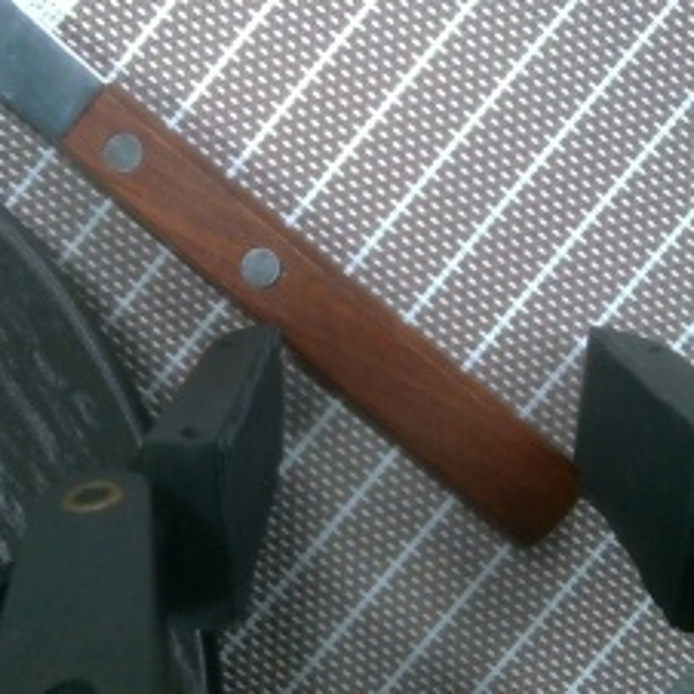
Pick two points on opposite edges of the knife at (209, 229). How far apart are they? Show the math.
Real span ≈ 1.4 cm
Opposite edges: (185, 259), (242, 190)
Apparent span = √((242 − 185)² + (259 − 190)²) = 89 px
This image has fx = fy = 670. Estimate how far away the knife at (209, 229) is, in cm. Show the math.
Depth = focal length × real span / apparent span = 670 × 1.4 / 89 = 10.5 cm
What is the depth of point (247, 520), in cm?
7.5
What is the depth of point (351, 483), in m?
0.11
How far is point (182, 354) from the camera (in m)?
0.11
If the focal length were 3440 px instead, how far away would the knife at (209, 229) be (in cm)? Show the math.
Depth = focal length × real span / apparent span = 3440 × 1.4 / 89 = 54.1 cm
